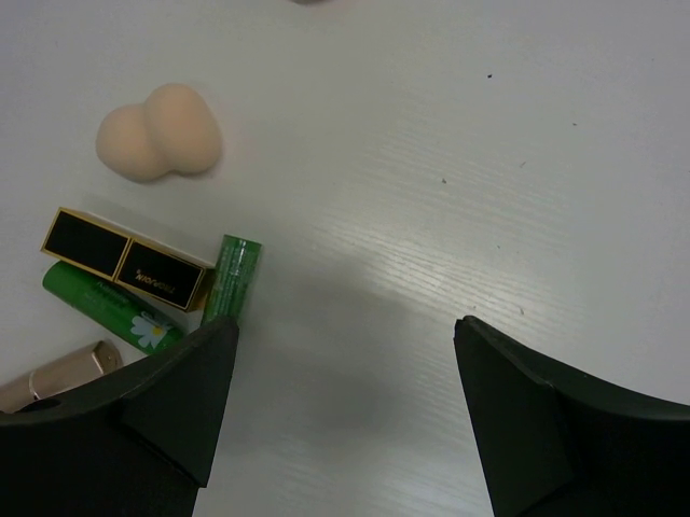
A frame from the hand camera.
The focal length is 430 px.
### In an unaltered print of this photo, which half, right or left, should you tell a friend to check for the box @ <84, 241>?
Left.

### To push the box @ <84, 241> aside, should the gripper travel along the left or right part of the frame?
Left.

